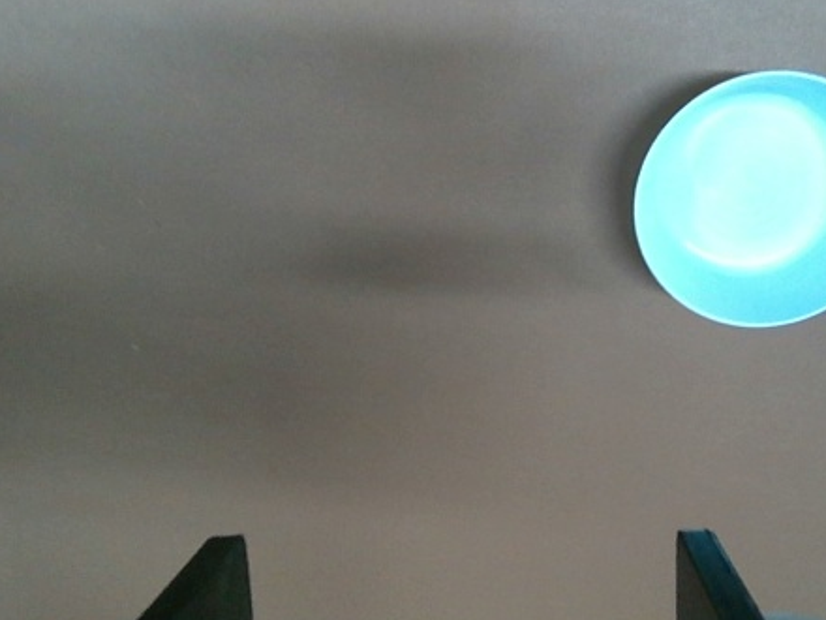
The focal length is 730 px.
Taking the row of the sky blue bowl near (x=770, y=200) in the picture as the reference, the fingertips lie below it.
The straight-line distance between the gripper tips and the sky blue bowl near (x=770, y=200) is 26.4 cm.
